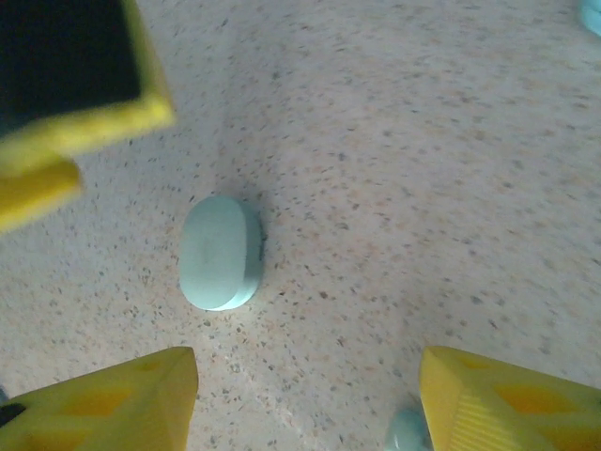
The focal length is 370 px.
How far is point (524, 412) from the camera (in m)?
0.071
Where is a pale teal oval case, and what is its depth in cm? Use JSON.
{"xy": [222, 237], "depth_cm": 18.9}
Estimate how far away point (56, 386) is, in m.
0.070
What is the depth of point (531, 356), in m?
0.151
